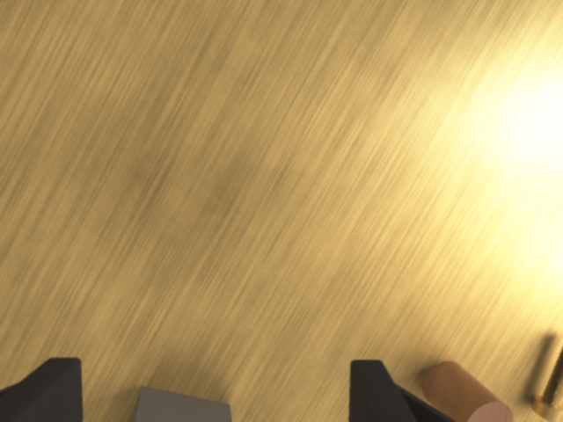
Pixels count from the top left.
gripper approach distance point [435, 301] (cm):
11.4
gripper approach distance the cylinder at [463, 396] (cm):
9.3
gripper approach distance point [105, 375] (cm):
7.7
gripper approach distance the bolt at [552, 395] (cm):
13.0
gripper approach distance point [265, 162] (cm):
8.3
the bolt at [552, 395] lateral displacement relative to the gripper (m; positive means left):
-0.198
